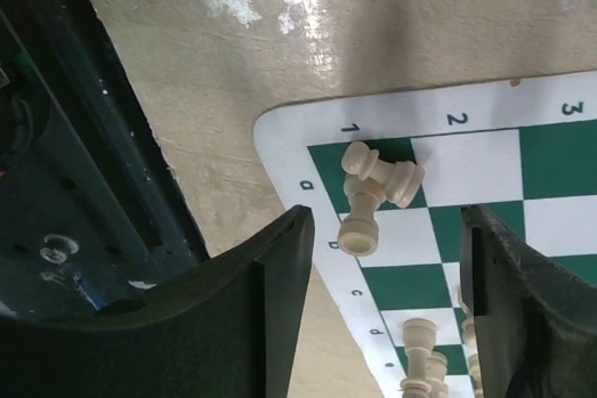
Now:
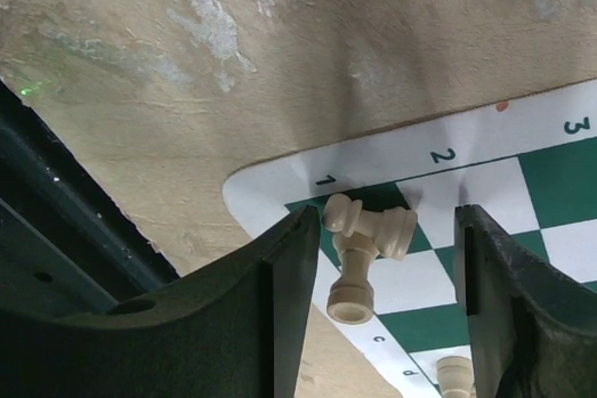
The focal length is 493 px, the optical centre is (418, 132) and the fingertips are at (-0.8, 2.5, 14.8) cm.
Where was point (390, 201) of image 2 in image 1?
[403, 154]
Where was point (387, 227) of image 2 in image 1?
[397, 177]
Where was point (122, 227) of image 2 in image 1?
[149, 149]
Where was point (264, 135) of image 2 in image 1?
[306, 78]
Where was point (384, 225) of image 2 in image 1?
[395, 174]
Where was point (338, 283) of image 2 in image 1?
[348, 218]
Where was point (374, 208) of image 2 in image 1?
[388, 159]
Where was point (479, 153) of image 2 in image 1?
[488, 121]
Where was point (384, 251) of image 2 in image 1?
[391, 197]
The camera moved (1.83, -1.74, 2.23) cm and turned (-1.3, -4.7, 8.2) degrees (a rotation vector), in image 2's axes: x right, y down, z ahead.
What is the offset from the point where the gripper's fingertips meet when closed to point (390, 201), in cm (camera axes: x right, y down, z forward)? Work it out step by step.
In image 1: (403, 154)
Lens distortion: small
With the camera's turn undone = (403, 154) rotated by (1.3, 4.7, -8.2) degrees = (446, 142)
Parallax in y = 142 - 201 = -59 px
Pixels from centre = 142 - 132 = 10 px
Depth = (focal length × move down - pixels from centre × move ahead) / parallax = (493 × (-1.74) - 10 × 2.23) / (-59) = (-857.82 - 22.3) / (-59) = -880.12 / (-59) = 14.9 cm
Right of the camera = (x - centre x) × depth / focal length = (390 - 418) × 14.9 / 493 = -0.8 cm
Down from the camera = (y - centre y) × depth / focal length = (201 - 132) × 14.9 / 493 = 2.1 cm
Offset = (right, down, depth) - fingertips = (-0.8, 2.1, 14.9) - (-0.8, 2.5, 14.8) = (0.0, -0.4, 0.1) cm
Between the fingers? yes
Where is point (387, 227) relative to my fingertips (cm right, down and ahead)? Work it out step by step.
In image 1: (397, 177)
Lens distortion: small
With the camera's turn undone = (397, 177) rotated by (1.3, 4.7, -8.2) degrees = (443, 165)
Parallax in y = 165 - 227 = -62 px
Pixels from centre = 165 - 132 = 33 px
Depth = (focal length × move down - pixels from centre × move ahead) / parallax = (493 × (-1.74) - 33 × 2.23) / (-62) = (-857.82 - 73.59) / (-62) = -931.41 / (-62) = 15.0 cm
Right of the camera = (x - centre x) × depth / focal length = (387 - 418) × 15.0 / 493 = -0.9 cm
Down from the camera = (y - centre y) × depth / focal length = (227 - 132) × 15.0 / 493 = 2.9 cm
Offset = (right, down, depth) - fingertips = (-0.9, 2.9, 15.0) - (-0.8, 2.5, 14.8) = (-0.1, 0.4, 0.2) cm
Between the fingers? yes
